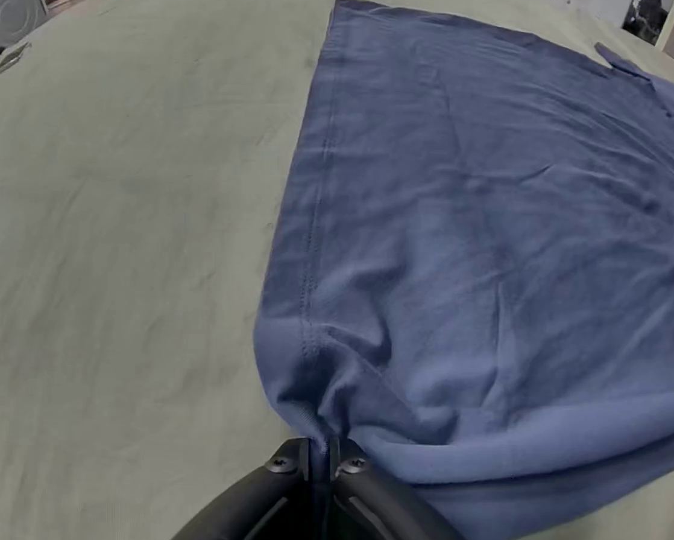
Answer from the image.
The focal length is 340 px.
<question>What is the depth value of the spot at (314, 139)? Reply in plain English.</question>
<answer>It's about 19.2 cm away.</answer>
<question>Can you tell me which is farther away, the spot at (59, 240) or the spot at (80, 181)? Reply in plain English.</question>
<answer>The spot at (80, 181) is the farther one.</answer>
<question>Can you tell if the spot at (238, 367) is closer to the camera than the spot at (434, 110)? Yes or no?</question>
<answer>yes</answer>
